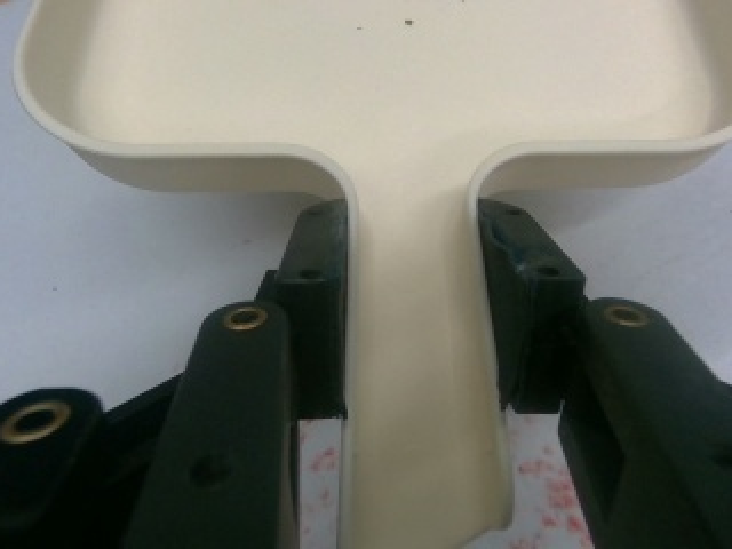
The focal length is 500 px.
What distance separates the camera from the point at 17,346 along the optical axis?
0.590ft

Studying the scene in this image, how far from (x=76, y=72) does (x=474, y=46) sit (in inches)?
3.73

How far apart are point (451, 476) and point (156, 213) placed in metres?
0.160

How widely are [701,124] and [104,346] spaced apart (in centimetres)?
18.9

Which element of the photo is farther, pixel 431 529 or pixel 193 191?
pixel 193 191

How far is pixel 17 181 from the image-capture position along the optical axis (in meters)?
0.214

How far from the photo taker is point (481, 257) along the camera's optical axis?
86 millimetres

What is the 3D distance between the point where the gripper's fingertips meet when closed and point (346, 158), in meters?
0.025

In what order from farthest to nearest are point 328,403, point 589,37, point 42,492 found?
point 589,37 → point 328,403 → point 42,492

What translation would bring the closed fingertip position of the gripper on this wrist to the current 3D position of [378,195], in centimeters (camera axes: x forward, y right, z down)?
(0.0, -0.6, -1.3)

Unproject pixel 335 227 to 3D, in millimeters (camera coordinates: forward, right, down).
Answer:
(80, -5, -8)

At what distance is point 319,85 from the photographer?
0.396 ft

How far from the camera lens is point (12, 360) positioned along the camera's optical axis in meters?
0.178

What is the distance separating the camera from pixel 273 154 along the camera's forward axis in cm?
9.2

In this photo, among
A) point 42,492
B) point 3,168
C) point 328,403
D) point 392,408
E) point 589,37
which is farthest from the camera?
point 3,168

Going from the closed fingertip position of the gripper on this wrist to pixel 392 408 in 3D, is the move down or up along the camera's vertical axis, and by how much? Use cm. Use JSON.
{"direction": "down", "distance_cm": 3.0}

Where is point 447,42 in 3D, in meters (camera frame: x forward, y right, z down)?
(0.125, 0.021, -0.059)

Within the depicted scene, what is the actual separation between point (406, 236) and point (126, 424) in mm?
64

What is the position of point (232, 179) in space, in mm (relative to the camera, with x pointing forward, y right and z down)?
(103, -27, -19)

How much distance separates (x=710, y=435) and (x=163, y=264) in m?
0.181

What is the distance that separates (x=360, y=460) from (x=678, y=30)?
0.411 ft

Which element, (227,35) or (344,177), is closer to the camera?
(344,177)

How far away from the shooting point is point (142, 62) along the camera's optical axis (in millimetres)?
123

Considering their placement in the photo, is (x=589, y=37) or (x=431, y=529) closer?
(x=431, y=529)

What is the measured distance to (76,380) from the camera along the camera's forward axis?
0.172 metres

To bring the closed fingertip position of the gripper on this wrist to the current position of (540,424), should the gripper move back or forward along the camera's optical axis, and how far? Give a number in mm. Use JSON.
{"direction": "forward", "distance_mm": 40}

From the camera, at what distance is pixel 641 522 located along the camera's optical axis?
48mm
